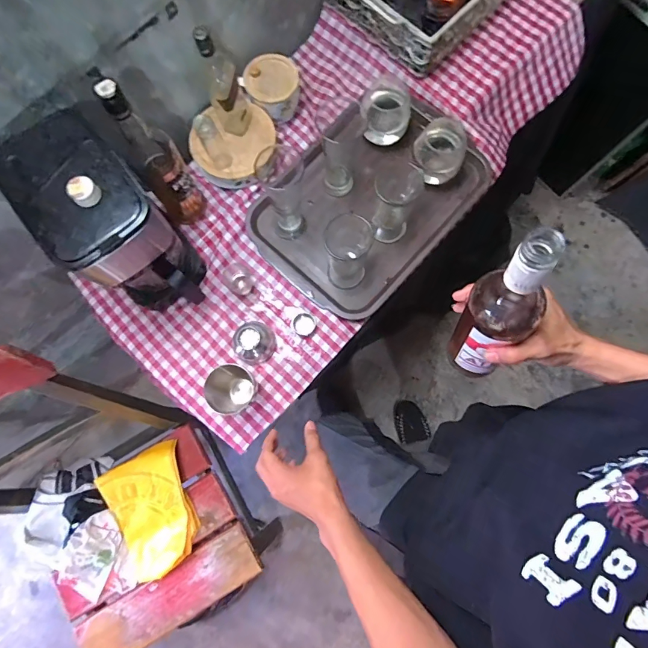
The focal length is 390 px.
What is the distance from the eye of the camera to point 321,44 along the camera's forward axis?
0.778 metres

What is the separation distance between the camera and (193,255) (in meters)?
0.690

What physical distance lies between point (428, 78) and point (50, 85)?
23.97 inches

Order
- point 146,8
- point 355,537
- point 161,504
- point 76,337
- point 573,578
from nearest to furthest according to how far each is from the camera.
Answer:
point 573,578 → point 355,537 → point 146,8 → point 161,504 → point 76,337

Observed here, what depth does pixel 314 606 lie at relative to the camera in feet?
3.911

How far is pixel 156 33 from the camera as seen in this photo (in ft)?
1.838

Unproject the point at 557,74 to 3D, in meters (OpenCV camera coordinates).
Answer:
(0.469, -0.500, 0.776)

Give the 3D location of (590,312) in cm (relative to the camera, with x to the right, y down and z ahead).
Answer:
(94.3, -4.2, 137.1)

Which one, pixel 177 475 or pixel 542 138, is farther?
pixel 542 138

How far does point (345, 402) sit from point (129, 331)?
0.783 metres

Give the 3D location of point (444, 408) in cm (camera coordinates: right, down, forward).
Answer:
(40.4, 28.3, 129.6)

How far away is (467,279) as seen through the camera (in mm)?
1429

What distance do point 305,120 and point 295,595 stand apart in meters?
1.309

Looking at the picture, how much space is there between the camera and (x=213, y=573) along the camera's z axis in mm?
841

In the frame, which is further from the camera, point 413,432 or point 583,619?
point 413,432

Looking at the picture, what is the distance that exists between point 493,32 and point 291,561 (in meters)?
1.486

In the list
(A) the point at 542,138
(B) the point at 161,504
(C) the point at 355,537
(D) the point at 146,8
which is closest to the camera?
(C) the point at 355,537

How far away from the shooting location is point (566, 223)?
140.8 centimetres

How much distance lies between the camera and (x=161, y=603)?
829mm

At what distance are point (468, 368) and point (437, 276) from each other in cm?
98.0

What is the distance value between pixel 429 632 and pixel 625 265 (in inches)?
58.93

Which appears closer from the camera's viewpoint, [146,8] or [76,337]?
[146,8]

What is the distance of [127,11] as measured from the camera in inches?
20.25
